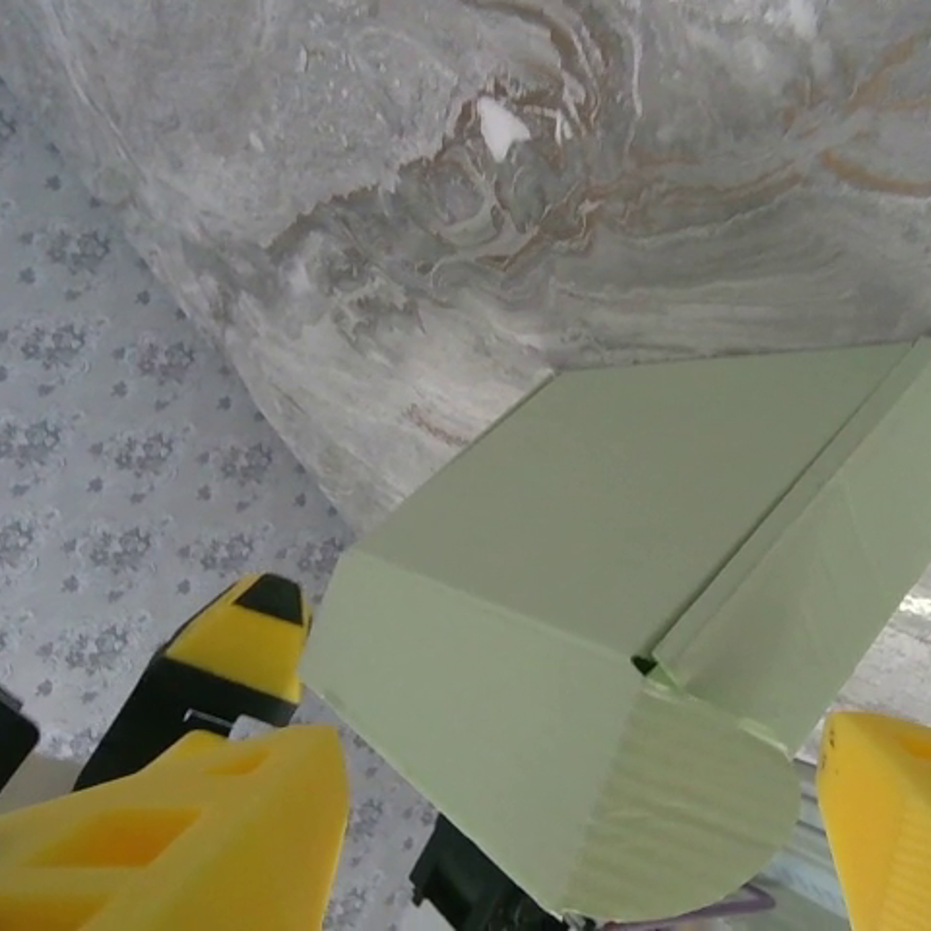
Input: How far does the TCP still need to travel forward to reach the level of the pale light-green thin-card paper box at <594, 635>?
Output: Still 4.4 centimeters.
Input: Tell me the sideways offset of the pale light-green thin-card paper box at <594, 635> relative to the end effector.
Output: Maybe 0.3 centimeters right.
